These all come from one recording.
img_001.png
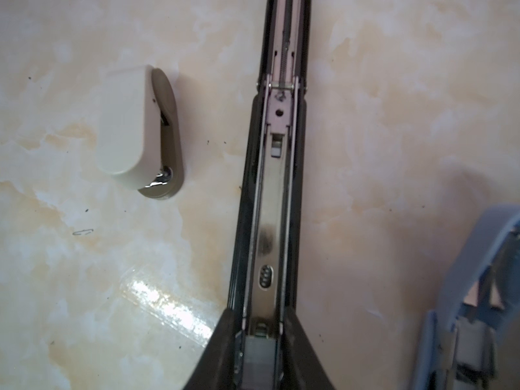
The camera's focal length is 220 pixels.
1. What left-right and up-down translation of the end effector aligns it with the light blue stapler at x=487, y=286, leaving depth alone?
4.0in to the right / 0.4in up
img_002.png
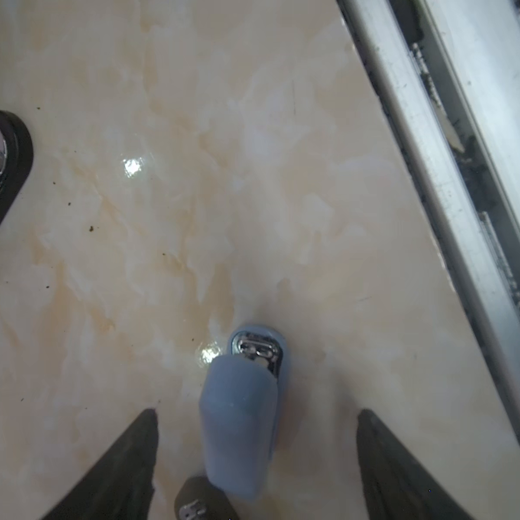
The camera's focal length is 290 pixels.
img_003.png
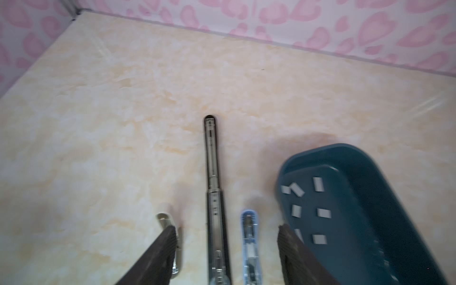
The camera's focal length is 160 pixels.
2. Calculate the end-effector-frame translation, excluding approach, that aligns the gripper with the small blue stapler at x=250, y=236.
1.5in to the right / 5.7in down
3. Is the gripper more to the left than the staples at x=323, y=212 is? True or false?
True
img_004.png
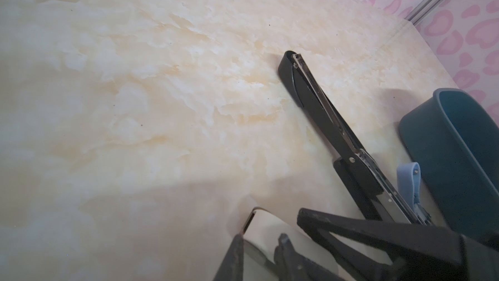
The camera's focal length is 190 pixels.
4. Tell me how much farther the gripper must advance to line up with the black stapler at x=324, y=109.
Approx. 5.6in
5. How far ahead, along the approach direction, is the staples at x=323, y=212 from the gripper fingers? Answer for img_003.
Approx. 5.2in
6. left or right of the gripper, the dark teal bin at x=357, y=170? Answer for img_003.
Right
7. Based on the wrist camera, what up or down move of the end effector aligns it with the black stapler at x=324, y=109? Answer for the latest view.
0.7in up
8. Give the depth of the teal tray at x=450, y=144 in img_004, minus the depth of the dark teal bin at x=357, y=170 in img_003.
-1.5in
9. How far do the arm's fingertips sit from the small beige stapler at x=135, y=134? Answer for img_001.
Approx. 3.6in
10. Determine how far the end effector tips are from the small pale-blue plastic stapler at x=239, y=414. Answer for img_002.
Approx. 0.3in
